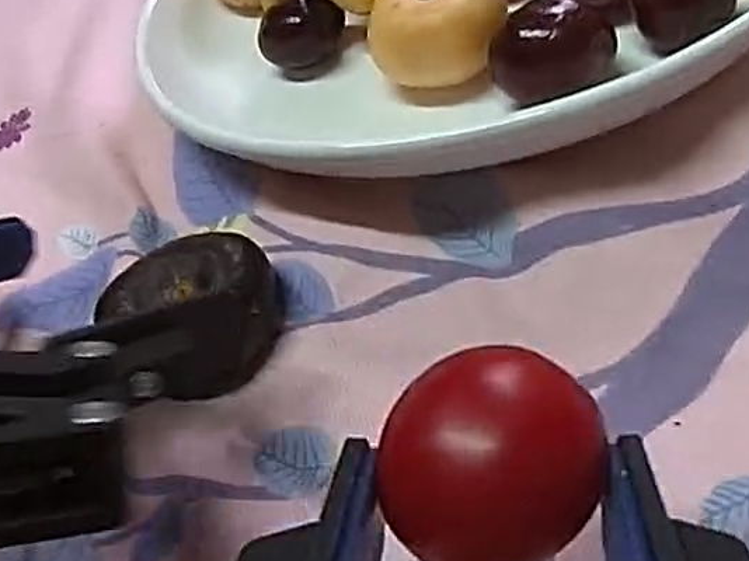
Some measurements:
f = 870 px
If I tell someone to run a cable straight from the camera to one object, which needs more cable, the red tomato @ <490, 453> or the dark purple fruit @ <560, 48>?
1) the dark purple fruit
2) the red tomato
1
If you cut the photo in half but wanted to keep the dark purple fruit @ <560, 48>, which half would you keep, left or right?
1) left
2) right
2
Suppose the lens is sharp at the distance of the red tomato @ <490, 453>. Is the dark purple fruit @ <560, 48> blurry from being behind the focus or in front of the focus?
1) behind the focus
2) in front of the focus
1
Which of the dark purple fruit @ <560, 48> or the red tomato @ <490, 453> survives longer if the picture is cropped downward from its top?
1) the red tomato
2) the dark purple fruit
1
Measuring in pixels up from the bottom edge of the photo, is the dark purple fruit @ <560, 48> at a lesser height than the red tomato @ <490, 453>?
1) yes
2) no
2
